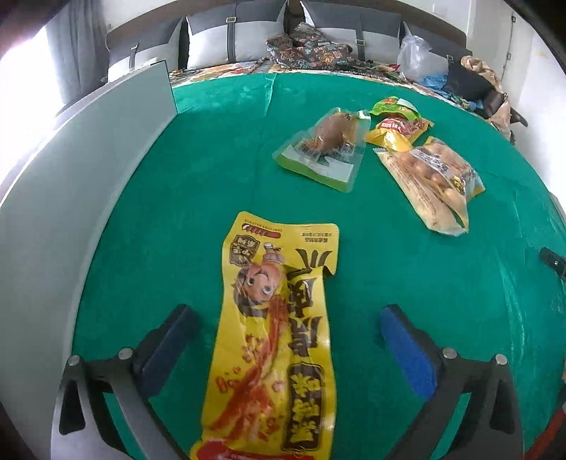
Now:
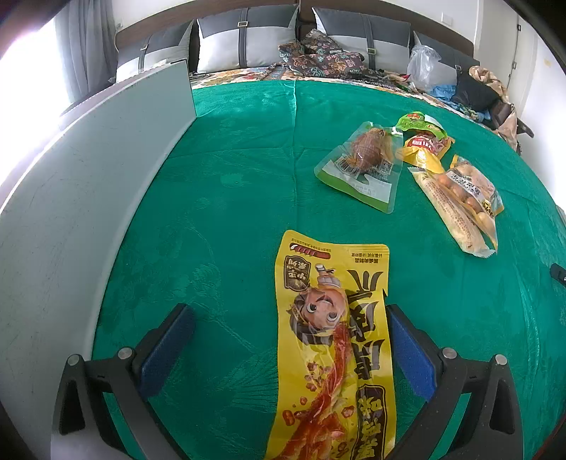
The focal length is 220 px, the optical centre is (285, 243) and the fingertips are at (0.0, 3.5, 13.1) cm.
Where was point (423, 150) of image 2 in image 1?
[391, 132]
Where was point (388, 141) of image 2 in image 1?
[354, 124]
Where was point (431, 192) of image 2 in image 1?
[395, 171]
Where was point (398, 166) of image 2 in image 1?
[361, 147]
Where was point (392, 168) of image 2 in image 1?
[355, 150]
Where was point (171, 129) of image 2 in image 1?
[151, 125]
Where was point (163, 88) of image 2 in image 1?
[145, 88]
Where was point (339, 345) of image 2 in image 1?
[273, 318]
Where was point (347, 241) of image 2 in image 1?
[300, 221]
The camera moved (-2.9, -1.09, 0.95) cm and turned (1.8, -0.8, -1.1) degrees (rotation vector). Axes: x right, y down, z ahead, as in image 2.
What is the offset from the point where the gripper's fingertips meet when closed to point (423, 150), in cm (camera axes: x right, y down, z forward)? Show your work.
Same point in image 1: (391, 132)
Lens distortion: too large to triangulate
Depth: about 18.8 cm
Right of the camera: about 14.9 cm
Down from the camera: about -10.0 cm
From the fingertips = (right, down, depth) - fingertips = (14.9, -10.0, 18.8) - (0.0, 3.5, 13.1) = (14.9, -13.5, 5.7) cm
Between the fingers? no
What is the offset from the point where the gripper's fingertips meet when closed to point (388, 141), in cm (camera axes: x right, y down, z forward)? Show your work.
Same point in image 1: (354, 124)
Lens distortion: too large to triangulate
Depth: about 18.7 cm
Right of the camera: about 10.5 cm
Down from the camera: about -10.4 cm
From the fingertips = (right, down, depth) - fingertips = (10.5, -10.4, 18.7) - (0.0, 3.5, 13.1) = (10.5, -13.9, 5.6) cm
Between the fingers? no
